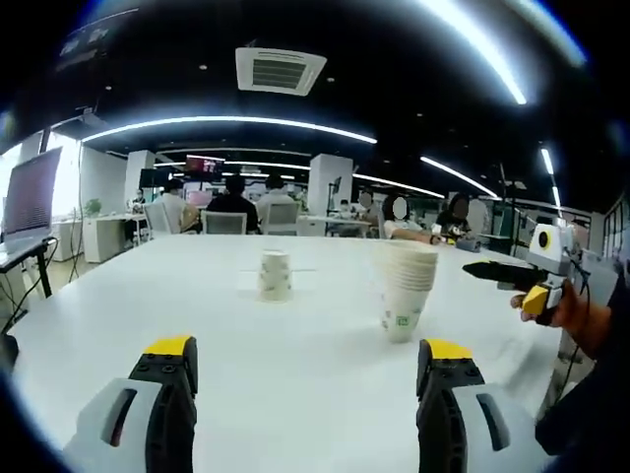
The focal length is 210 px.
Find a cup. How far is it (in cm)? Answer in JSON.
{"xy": [274, 275], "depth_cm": 34.8}
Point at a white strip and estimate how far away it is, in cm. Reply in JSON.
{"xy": [429, 162], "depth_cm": 436.1}
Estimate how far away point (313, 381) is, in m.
0.180
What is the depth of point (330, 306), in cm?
35.2
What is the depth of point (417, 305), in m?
0.232
